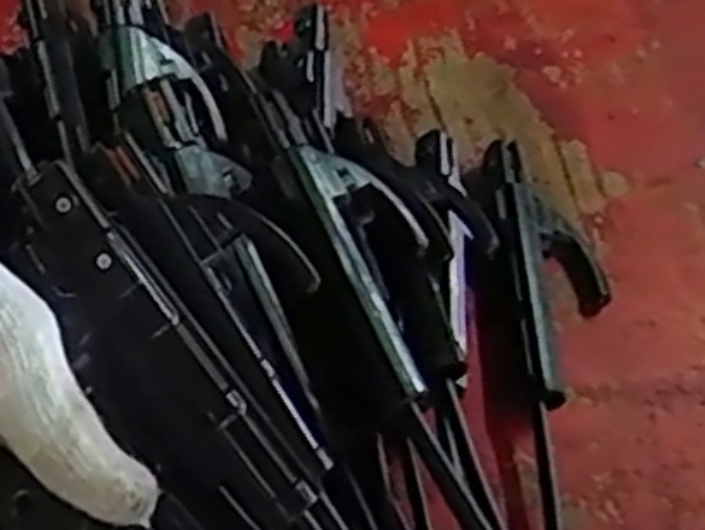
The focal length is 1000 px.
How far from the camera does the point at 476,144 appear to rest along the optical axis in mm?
758

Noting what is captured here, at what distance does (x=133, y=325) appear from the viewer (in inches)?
18.45

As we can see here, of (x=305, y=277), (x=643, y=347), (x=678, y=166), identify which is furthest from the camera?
(x=678, y=166)

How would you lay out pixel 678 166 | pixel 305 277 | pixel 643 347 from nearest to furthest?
pixel 305 277
pixel 643 347
pixel 678 166

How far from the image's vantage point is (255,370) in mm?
491

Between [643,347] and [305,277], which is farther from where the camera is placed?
[643,347]

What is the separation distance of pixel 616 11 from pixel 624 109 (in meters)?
0.123

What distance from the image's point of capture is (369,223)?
594mm

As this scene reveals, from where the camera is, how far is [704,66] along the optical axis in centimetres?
85.2

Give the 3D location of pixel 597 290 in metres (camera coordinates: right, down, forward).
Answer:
(0.158, 0.016, 0.692)

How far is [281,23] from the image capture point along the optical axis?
2.604ft

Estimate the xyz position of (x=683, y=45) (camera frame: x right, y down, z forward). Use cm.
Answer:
(27.2, -18.4, 87.0)

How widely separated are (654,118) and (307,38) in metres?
0.281

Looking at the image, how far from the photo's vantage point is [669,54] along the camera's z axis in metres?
0.862

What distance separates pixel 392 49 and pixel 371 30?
0.027 metres

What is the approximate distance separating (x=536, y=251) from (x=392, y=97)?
0.564 ft

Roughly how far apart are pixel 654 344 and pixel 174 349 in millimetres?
348

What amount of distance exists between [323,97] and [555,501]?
287 millimetres

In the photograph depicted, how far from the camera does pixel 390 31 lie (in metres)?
0.808

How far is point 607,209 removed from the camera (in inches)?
29.02

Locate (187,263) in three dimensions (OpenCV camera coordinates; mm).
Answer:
(-82, -1, 493)

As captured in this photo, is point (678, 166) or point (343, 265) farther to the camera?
point (678, 166)

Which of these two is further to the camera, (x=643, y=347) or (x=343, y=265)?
(x=643, y=347)
